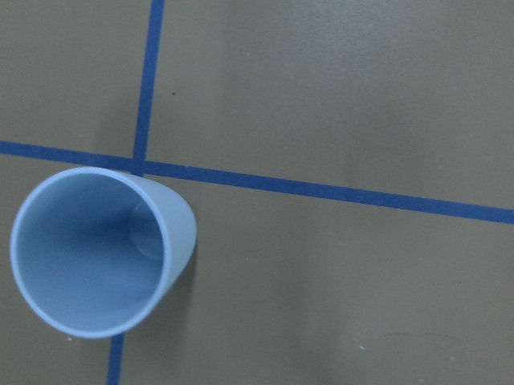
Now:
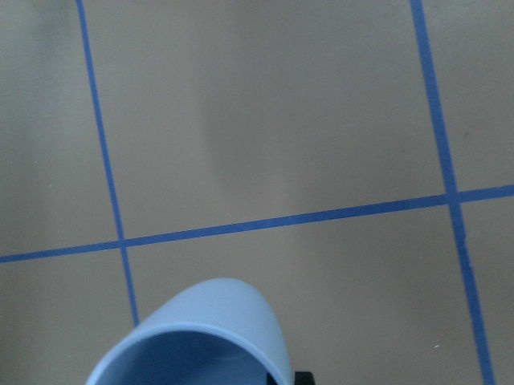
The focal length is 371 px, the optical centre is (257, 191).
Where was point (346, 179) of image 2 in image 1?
[28, 105]
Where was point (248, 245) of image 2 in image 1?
out of view
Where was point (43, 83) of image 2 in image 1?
out of view
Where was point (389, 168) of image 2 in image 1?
[80, 107]
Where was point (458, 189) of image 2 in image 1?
[146, 157]
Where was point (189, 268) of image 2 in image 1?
out of view
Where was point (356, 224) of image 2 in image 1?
[24, 167]
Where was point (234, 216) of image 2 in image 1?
out of view
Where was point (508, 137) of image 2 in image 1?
[213, 113]
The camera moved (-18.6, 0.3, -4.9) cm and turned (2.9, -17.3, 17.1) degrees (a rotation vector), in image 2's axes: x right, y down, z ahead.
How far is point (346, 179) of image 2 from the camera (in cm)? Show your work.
In image 1: (28, 105)
Lens distortion: small
With the camera's turn undone = (28, 105) rotated by (-2.9, 17.3, -17.1) degrees = (151, 180)
Parallax in x = 151 − 346 = -195 px
Pixels from centre = 151 − 257 = -106 px
Depth = (focal length × move right − pixels from centre × move ahead) / parallax = (371 × (-18.6) − (-106) × (-4.9)) / (-195) = (-6900.6 − 519.4) / (-195) = -7420 / (-195) = 38.1 cm
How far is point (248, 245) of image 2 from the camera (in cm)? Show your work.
In image 1: out of view, so can't triangulate
Depth ≈ 42.3 cm
